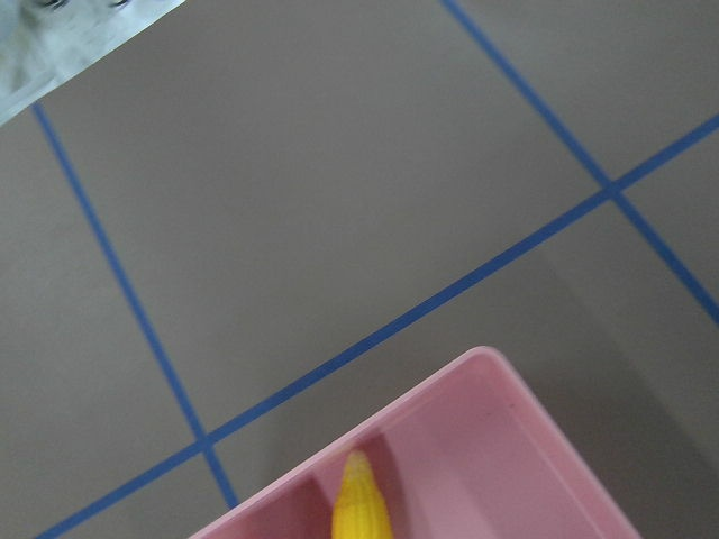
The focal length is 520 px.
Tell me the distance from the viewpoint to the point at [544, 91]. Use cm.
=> Depth: 45.1 centimeters.
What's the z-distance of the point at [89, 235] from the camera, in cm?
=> Around 50.4 centimeters.
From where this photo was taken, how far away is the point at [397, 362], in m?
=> It's about 0.426 meters away.
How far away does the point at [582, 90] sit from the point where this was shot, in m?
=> Roughly 0.445 meters.
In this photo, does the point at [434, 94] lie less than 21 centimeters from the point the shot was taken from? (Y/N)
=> N
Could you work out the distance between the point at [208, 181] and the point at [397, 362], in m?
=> I get 0.244 meters.
